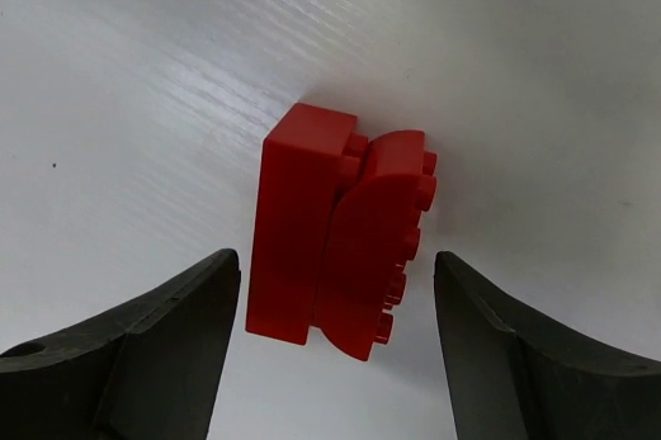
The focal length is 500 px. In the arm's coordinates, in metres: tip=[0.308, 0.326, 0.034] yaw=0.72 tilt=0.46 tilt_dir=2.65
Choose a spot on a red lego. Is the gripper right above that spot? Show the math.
Red lego: pixel (312, 150)
Where the gripper would land: (334, 261)
Error right in the picture ≈ -0.001 m
Error up in the picture ≈ 0.041 m
Picture right, in the arm's axes = (cos(yaw), sin(yaw)) = (cos(0.72), sin(0.72)) = (0.752, 0.659)
Picture up, in the arm's axes = (-sin(yaw), cos(yaw)) = (-0.659, 0.752)
Move = error right · picture right + error up · picture up = -0.001 · (0.752, 0.659) + 0.041 · (-0.659, 0.752) = (-0.028, 0.030) m
Goal = tip + move = (0.308, 0.326) + (-0.028, 0.030) = (0.280, 0.356) m
Distance to move = √((-0.028)² + 0.030²) = 0.041 m
Lined up (within 0.02 m)? 0.041 ≥ 0.02, so no
